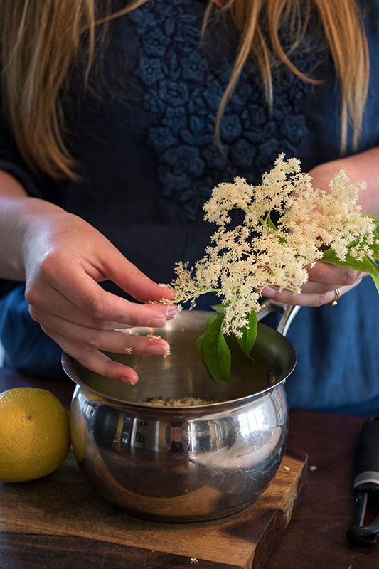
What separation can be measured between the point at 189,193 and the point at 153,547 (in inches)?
20.2

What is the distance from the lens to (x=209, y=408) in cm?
54

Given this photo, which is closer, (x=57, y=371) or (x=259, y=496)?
(x=259, y=496)

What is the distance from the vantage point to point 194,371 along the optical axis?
2.39 ft

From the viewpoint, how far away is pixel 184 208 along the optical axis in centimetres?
92

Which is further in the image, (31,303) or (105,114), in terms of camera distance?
(105,114)

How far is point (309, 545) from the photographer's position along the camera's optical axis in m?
0.61

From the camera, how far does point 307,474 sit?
0.71 m

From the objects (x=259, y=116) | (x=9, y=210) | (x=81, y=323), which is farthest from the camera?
(x=259, y=116)

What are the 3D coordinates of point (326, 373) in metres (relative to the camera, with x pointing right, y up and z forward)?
(0.21, -0.13, 0.92)

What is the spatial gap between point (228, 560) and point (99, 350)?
25 cm

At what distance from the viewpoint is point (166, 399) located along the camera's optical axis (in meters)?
0.73

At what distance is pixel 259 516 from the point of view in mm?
613

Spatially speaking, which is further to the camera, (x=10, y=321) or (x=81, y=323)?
(x=10, y=321)

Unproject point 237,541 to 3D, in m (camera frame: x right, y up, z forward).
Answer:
(0.05, -0.24, 0.58)

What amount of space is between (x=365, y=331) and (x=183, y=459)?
49 cm

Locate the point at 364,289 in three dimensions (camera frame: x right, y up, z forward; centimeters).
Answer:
(27, -1, 94)

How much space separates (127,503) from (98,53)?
2.03ft

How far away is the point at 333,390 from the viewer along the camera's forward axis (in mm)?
924

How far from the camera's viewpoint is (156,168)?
3.01ft

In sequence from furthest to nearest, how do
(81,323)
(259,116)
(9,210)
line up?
(259,116) > (9,210) > (81,323)

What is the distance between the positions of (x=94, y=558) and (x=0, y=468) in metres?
0.14

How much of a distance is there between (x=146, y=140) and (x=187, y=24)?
172 millimetres
